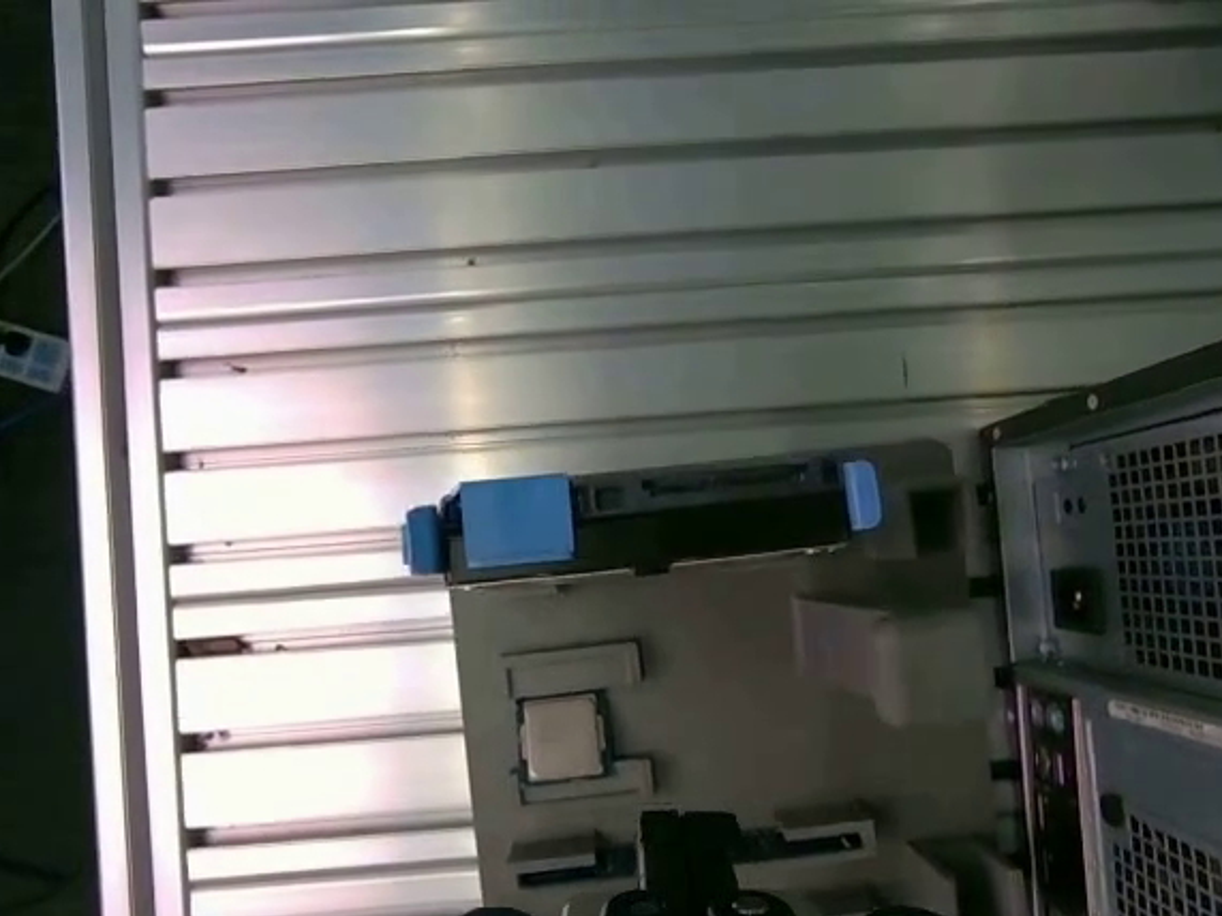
<question>teleop here, will the square metal processor chip fit between the pads at 0.7 inches open?</question>
<answer>nope</answer>
<question>Find the distance between the square metal processor chip and the camera.</question>
<answer>about 14 inches</answer>
